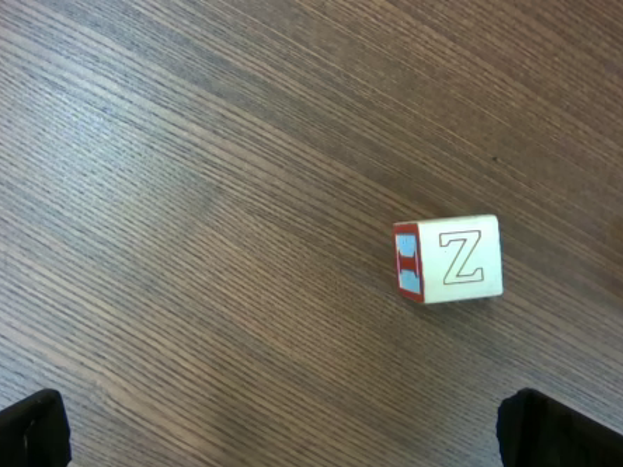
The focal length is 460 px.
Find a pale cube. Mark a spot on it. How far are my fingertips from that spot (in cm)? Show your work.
Where the fingertips would meet: pixel (288, 415), depth ≈ 9.5 cm
Pale cube: pixel (448, 247), depth ≈ 16.3 cm
Forward = object depth - fingertip depth = 16.3 - 9.5 = 6.8 cm
Right of the fingertips ≈ 5.7 cm
Down from the fingertips ≈ -3.6 cm
Distance = √(forward² + right² + down²) = √(6.8² + 5.7² + (-3.6)²) = 9.6 cm
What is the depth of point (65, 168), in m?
0.180
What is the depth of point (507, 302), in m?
0.198
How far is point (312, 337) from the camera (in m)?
0.191
